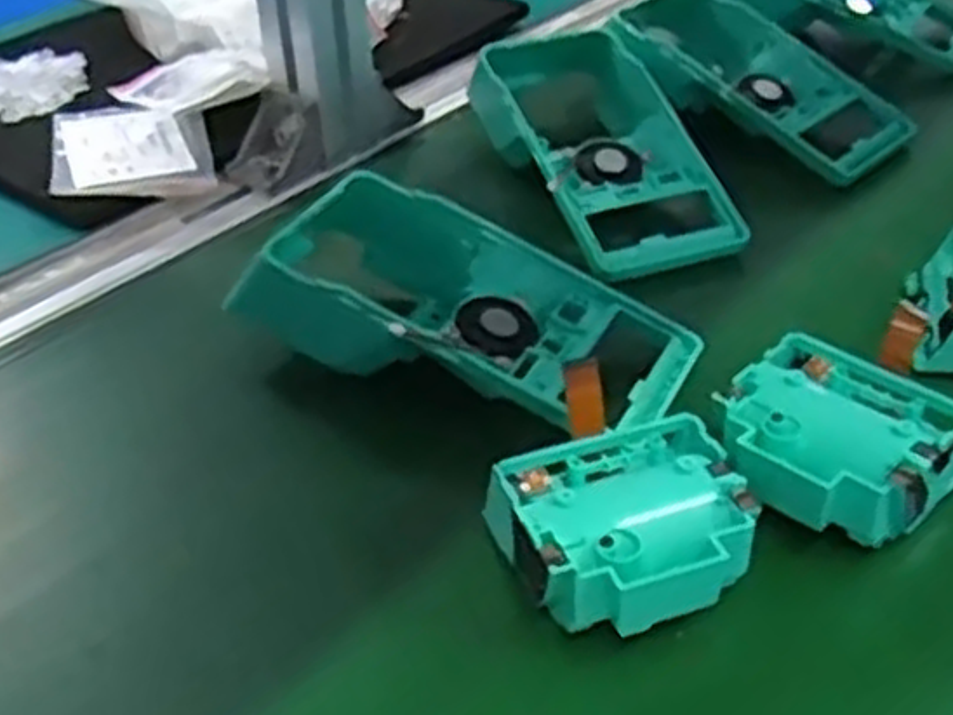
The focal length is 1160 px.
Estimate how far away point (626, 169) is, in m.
0.58
